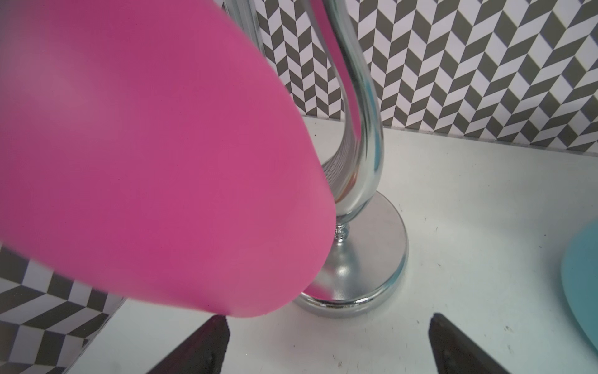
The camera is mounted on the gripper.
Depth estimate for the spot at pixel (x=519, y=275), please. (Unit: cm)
21.1
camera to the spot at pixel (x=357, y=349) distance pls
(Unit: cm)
17.8
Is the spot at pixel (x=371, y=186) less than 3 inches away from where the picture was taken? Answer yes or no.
no
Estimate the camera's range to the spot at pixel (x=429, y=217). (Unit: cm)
25.9
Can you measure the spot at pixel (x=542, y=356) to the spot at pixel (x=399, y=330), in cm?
11.1
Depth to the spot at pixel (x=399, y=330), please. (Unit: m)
0.185
